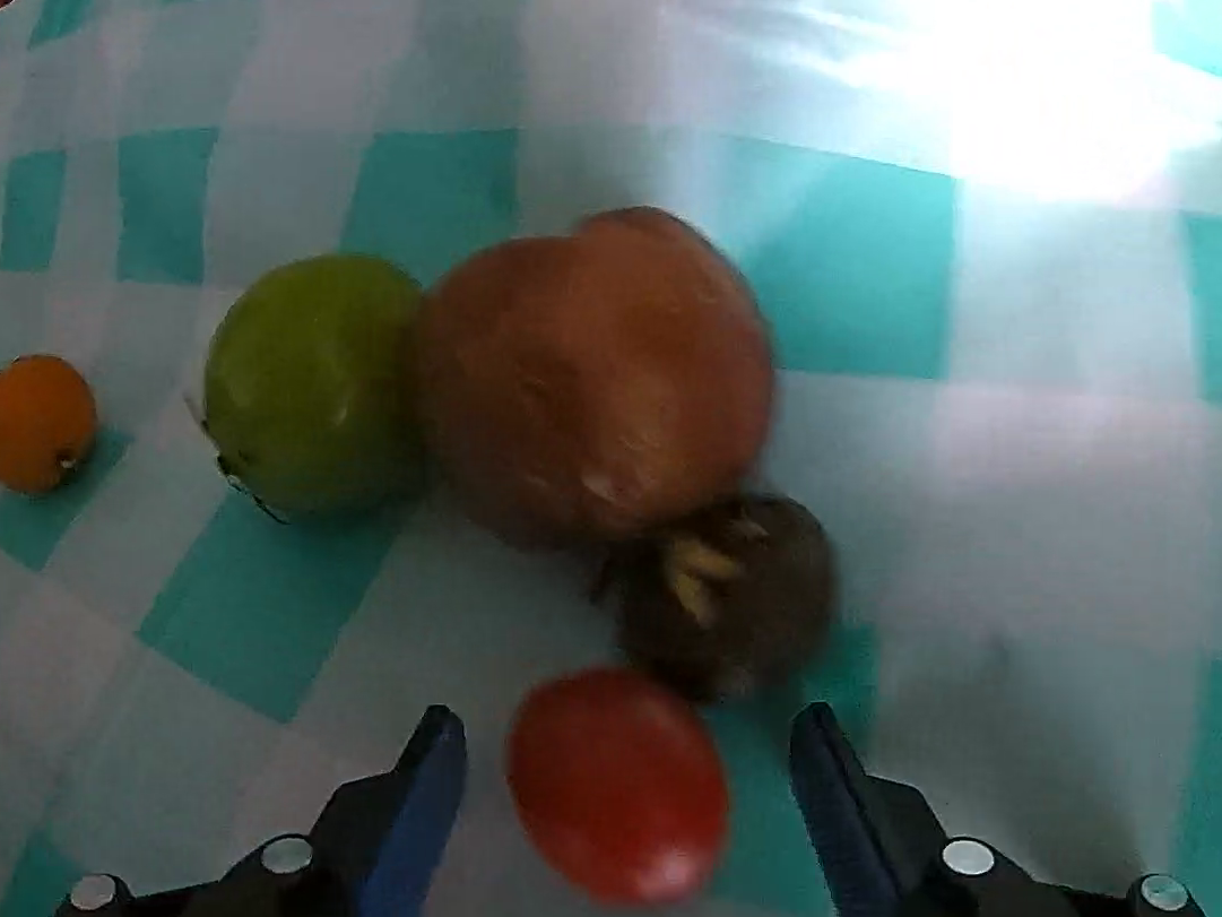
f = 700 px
<question>If the robot picked up the green fruit near (x=313, y=400), would it need to carry it left or right to reach the dark tufted fruit near (x=727, y=591)? Answer in JSON.</question>
<answer>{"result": "right"}</answer>
<question>Hey, how would you shift the large red-brown fruit near (x=589, y=373) so it ends up where the dark tufted fruit near (x=727, y=591) is? Use the camera's left/right, up/down and forward/back. Report lengths in centimeters. No need to be exact. Positive means right and down and forward. Answer in JSON.</question>
<answer>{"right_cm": 3, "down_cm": 4, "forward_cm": 0}</answer>
<question>The dark tufted fruit near (x=727, y=591) wider than 8.7 cm? Answer in JSON.</question>
<answer>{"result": false}</answer>
<question>On screen, is the green fruit near (x=313, y=400) positioned down or up compared with the dark tufted fruit near (x=727, y=591)? Answer in JSON.</question>
<answer>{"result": "up"}</answer>
